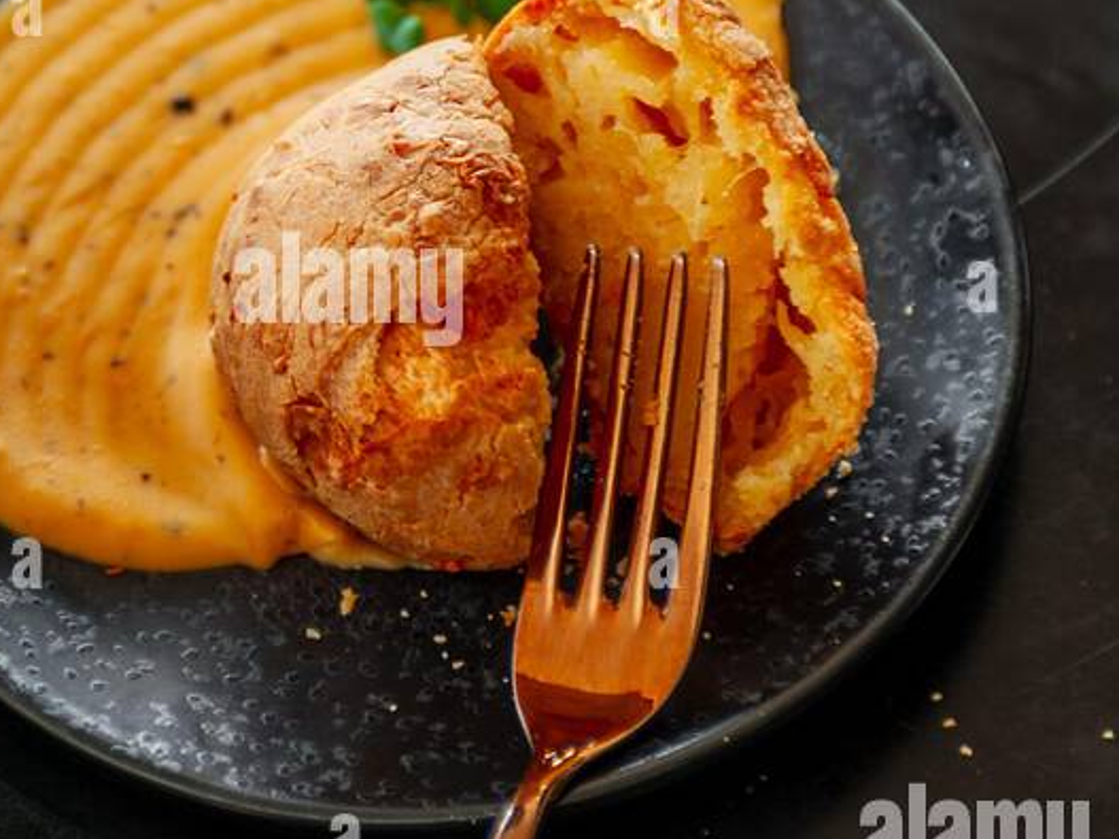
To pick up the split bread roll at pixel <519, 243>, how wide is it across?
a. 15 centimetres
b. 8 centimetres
b
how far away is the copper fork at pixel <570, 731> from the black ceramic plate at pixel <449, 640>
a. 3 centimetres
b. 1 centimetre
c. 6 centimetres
a
